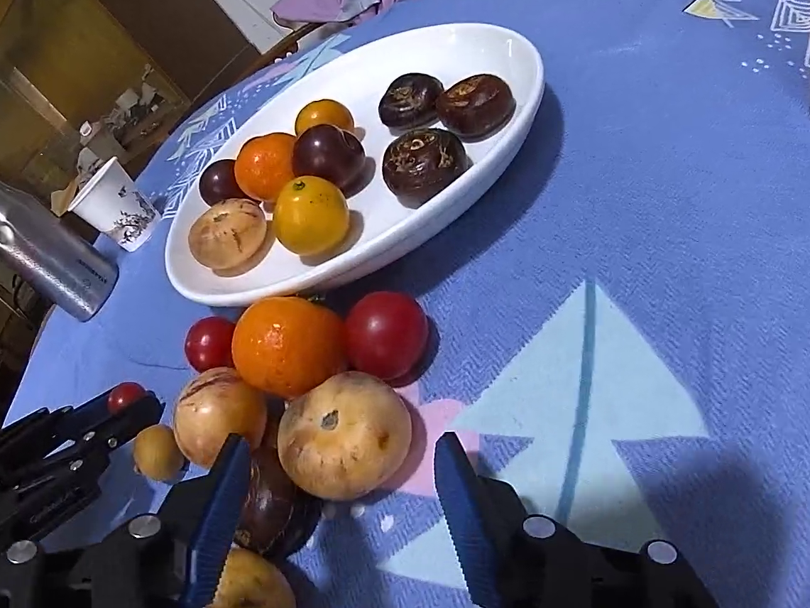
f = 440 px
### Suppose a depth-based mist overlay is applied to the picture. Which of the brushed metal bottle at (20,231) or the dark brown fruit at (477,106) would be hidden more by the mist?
the brushed metal bottle

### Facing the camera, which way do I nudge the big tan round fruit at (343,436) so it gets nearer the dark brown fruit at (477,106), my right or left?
left

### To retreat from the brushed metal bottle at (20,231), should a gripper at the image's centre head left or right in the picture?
right

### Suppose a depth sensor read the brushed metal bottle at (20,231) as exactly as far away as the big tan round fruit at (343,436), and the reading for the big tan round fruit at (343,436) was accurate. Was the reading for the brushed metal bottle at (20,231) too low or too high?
too low

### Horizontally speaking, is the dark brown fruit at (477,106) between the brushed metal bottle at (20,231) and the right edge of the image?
yes

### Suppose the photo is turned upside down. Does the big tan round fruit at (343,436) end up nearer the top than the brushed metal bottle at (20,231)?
yes

